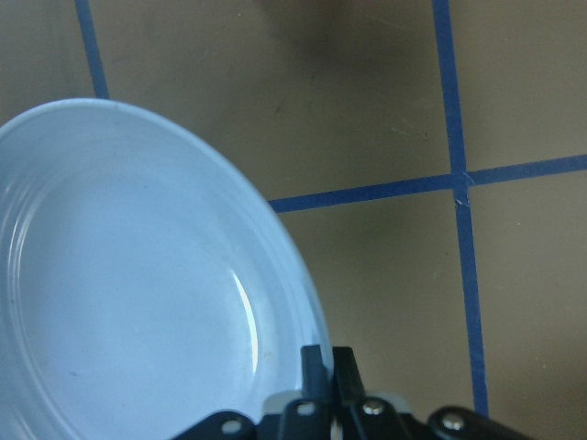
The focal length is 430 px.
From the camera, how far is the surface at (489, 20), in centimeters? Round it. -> 27cm.
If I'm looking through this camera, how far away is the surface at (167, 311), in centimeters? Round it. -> Maybe 18cm.
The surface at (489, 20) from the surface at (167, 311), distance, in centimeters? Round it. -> About 25cm apart.
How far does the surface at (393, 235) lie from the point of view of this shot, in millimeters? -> Depth: 296mm.
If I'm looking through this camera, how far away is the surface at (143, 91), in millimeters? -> The camera is 300mm from the surface at (143, 91).
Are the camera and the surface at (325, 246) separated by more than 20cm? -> yes
